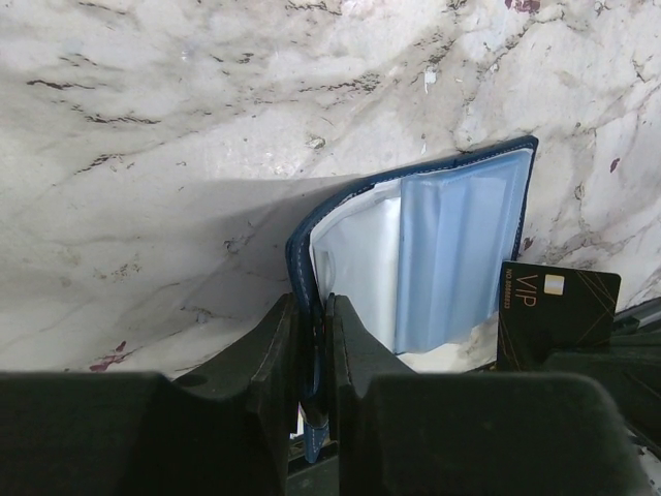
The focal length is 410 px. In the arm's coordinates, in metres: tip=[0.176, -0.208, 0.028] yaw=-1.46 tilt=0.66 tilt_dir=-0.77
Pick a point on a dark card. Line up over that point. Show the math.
Dark card: at (558, 310)
Going straight down, the gripper lands at: (315, 304)
Gap right in the image ≈ 0.133 m
Gap up in the image ≈ -0.038 m
Image right, in the arm's axes = (cos(yaw), sin(yaw)) = (cos(-1.46), sin(-1.46)) = (0.111, -0.994)
Image up, in the arm's axes = (-sin(yaw), cos(yaw)) = (0.994, 0.111)
Move = gap right × image right + gap up × image up = 0.133 × (0.111, -0.994) + (-0.038) × (0.994, 0.111) = (-0.023, -0.136) m
Goal = tip + move = (0.176, -0.208) + (-0.023, -0.136) = (0.153, -0.344) m
Length of the move = √((-0.023)² + (-0.136)²) = 0.138 m
Lined up before the move (within 0.02 m)? 0.138 ≥ 0.02, so no
